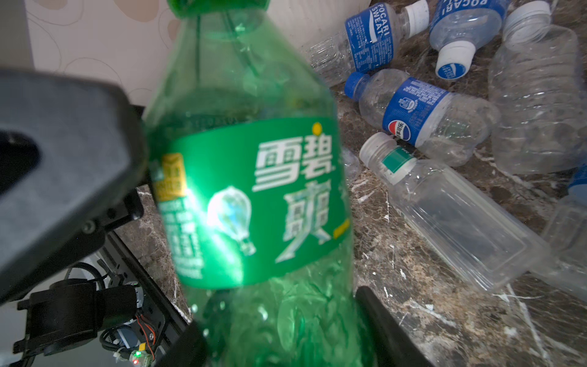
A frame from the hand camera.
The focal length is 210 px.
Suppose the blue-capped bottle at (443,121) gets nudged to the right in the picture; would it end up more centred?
No
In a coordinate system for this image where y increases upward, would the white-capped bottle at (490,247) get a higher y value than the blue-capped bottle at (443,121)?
No
